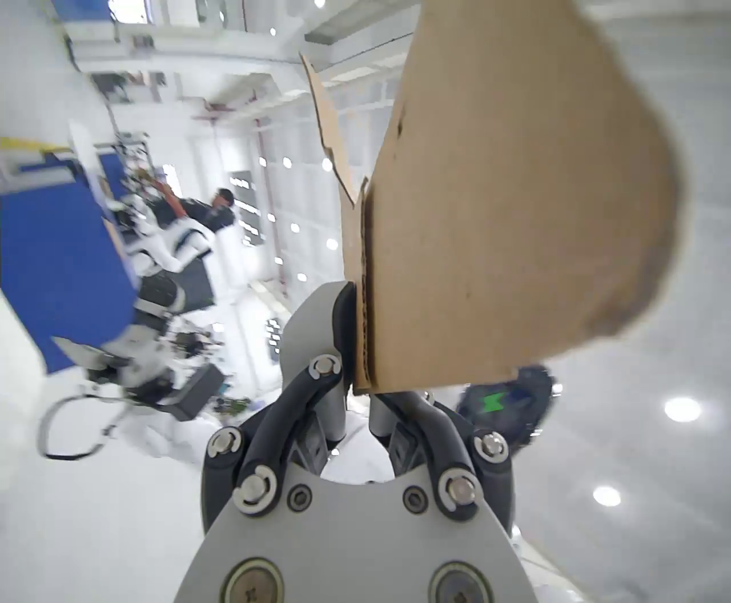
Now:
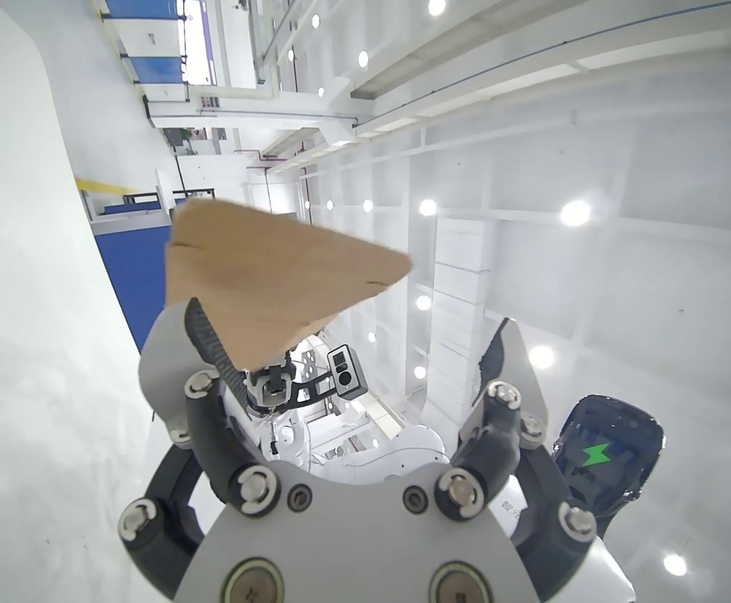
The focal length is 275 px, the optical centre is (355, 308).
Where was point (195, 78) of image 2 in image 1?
[127, 16]
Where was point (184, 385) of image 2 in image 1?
moved
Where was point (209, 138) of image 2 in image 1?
[146, 84]
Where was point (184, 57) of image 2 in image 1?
out of view
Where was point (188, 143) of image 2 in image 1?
[122, 90]
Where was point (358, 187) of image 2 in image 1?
[316, 143]
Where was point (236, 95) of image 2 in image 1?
[173, 35]
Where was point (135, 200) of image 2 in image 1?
[56, 156]
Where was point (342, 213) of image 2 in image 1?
[301, 173]
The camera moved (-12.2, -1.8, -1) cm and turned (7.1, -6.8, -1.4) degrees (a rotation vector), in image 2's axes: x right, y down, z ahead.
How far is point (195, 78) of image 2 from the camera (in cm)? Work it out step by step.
In image 1: (127, 16)
Lens distortion: too large to triangulate
Depth by eye ≈ 482.8 cm
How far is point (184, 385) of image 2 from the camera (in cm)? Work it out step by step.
In image 1: it moved, so can't triangulate
Depth by eye ≈ 8.0 cm
